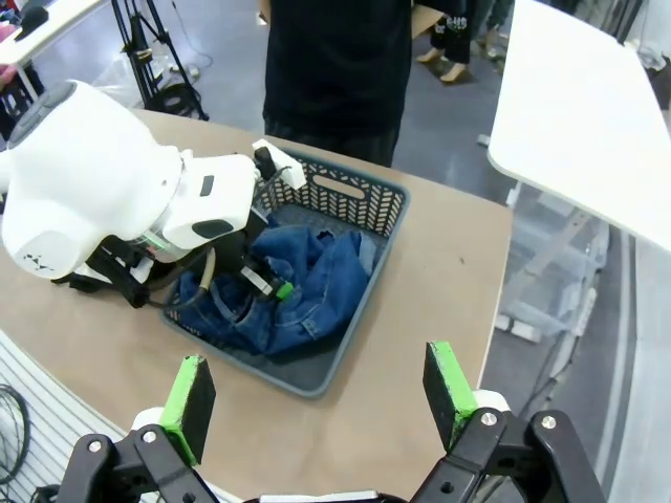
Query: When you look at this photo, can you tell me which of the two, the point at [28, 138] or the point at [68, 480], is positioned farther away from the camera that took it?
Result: point at [28, 138]
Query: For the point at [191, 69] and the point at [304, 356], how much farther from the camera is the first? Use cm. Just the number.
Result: 175
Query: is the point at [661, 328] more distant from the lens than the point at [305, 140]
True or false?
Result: True.
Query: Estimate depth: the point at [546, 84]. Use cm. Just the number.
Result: 88
